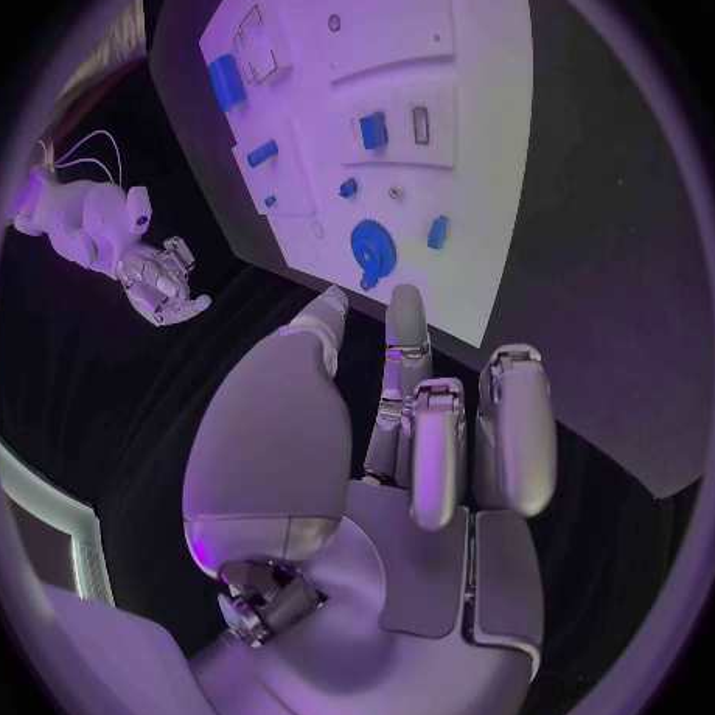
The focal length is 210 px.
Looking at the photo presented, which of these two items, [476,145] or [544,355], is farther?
[544,355]

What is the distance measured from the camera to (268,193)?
263 millimetres

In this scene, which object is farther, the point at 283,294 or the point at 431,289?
the point at 283,294

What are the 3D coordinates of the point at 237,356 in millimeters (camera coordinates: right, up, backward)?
(-488, 4, -781)

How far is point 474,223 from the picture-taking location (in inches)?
5.92

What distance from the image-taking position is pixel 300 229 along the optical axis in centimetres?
30.1

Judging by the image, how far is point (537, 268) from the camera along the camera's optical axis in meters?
0.14

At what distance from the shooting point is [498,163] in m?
0.11

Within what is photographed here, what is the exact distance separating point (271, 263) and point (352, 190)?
0.31 metres

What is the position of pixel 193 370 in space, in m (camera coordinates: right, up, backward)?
(-0.769, -0.047, -0.820)

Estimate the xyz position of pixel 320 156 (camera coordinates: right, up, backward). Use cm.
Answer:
(-3.9, 17.5, -19.0)

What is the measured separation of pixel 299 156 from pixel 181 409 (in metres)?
0.95

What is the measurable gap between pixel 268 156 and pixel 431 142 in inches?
7.16

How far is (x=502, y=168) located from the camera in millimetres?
107

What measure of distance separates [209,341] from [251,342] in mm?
307

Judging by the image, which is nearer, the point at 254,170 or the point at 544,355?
the point at 544,355

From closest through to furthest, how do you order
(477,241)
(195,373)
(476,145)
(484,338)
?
(476,145) → (477,241) → (484,338) → (195,373)

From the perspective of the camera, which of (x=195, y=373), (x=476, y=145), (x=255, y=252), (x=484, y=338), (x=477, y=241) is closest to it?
(x=476, y=145)

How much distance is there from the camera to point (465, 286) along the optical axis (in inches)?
7.81

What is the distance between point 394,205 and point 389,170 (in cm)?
3.0

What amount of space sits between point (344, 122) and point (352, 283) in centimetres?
18.9

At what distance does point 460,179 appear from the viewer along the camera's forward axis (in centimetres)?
13.3

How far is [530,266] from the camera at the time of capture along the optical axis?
0.14 metres
